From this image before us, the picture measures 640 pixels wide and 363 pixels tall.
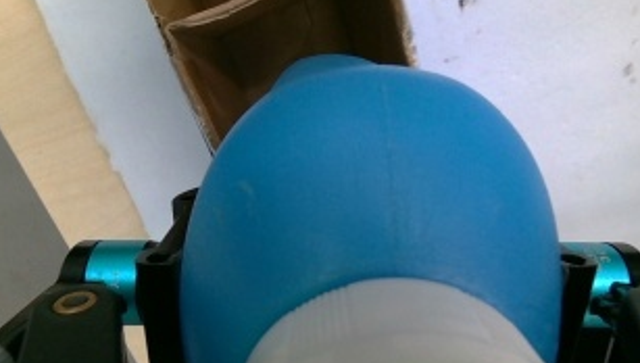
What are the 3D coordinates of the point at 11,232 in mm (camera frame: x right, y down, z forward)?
(-745, 123, 1048)

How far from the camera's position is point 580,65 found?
36.3cm

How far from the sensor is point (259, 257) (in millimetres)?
68

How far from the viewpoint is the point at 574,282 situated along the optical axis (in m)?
0.085

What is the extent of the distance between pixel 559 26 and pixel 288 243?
1.202 feet

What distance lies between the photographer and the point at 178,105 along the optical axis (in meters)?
0.349

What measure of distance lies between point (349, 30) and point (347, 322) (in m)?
0.310

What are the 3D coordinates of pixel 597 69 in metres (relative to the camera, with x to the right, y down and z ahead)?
(0.216, -0.087, 0.364)

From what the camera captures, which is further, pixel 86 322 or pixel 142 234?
pixel 142 234

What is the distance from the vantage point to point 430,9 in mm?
349

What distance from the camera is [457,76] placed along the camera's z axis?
361 millimetres

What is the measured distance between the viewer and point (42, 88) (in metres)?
0.340

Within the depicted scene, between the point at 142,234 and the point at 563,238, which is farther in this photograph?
the point at 563,238

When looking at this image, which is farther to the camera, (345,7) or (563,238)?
(563,238)

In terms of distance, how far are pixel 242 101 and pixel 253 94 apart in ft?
0.072

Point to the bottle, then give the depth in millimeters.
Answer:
[374,197], 69 millimeters

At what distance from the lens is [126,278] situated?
8.4cm

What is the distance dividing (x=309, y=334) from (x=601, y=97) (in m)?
0.394
